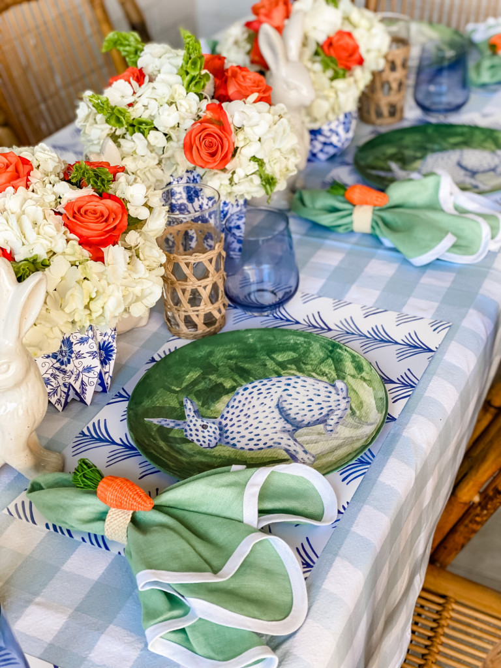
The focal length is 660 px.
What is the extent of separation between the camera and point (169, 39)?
9.64 feet

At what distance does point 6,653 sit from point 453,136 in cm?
128

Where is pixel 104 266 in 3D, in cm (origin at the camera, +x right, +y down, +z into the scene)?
(-16, -8, 74)

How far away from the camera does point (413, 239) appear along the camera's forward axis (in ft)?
3.51

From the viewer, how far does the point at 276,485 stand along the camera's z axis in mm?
689

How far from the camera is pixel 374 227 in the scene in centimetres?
113

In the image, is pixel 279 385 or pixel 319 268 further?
pixel 319 268

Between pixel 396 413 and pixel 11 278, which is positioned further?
pixel 396 413

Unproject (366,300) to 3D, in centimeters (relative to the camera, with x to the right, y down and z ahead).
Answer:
(18, -5, 102)

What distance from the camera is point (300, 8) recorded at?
4.12ft

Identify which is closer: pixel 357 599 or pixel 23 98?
pixel 357 599

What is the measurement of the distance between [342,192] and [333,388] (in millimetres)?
474

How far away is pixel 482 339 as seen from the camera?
94 cm

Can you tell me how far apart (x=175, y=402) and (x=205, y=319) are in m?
0.16

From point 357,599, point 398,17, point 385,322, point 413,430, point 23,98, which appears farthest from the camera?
point 23,98

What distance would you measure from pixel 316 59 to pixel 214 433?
81cm

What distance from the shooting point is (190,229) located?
96 centimetres

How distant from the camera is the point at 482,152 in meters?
1.33

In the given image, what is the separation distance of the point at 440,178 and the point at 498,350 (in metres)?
0.31

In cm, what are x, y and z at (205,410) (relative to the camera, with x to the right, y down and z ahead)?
(-6, 10, 84)

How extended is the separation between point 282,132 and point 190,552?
607mm

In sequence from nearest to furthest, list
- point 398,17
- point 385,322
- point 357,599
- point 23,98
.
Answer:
1. point 357,599
2. point 385,322
3. point 398,17
4. point 23,98

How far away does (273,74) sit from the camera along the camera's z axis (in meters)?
1.14
